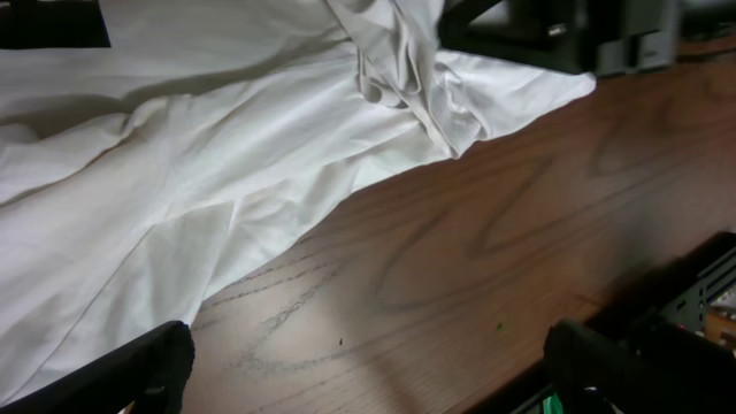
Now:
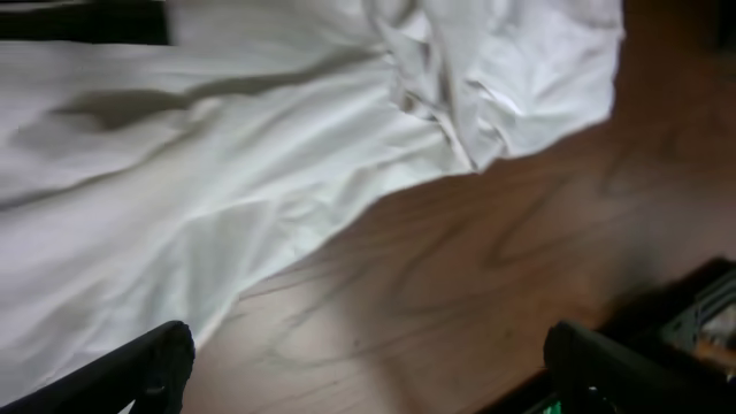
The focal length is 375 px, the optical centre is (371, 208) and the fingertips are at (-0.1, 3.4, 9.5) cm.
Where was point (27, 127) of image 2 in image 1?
out of view
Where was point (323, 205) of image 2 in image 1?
[291, 204]
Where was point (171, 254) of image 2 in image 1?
[132, 263]
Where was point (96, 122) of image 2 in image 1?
[26, 132]
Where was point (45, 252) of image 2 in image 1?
out of view
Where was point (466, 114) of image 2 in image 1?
[436, 99]
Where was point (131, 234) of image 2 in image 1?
[82, 245]
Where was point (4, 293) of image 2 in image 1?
out of view
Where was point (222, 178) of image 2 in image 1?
[174, 184]
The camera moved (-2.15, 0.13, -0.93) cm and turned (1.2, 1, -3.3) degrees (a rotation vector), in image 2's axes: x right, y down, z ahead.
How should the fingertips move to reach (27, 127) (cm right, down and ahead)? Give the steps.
In image 1: out of view, so can't triangulate
Estimated depth ≈ 14.6 cm
Right of the camera ≈ -13.6 cm
Down from the camera ≈ -3.2 cm
Offset = (right, down, depth) − fingertips = (-13.6, -3.2, 14.6) − (-0.1, 3.4, 9.5) = (-13.5, -6.6, 5.1) cm
Between the fingers? no
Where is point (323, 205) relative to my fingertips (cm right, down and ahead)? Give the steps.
In image 1: (291, 204)
Lens distortion: small
With the camera's turn undone = (291, 204) rotated by (-1.2, -1, 3.3) degrees = (284, 207)
Parallax in x = 284 − 323 = -39 px
Pixels from centre = 284 − 371 = -87 px
Depth = (focal length × move right − pixels from centre × move ahead) / parallax = (375 × (-2.15) − (-87) × (-0.93)) / (-39) = (-806.25 − 80.91) / (-39) = -887.16 / (-39) = 22.7 cm
Right of the camera = (x − centre x) × depth / focal length = (323 − 371) × 22.7 / 375 = -2.9 cm
Down from the camera = (y − centre y) × depth / focal length = (205 − 208) × 22.7 / 375 = -0.2 cm
Offset = (right, down, depth) − fingertips = (-2.9, -0.2, 22.7) − (-0.1, 3.4, 9.5) = (-2.8, -3.6, 13.2) cm
Between the fingers? no
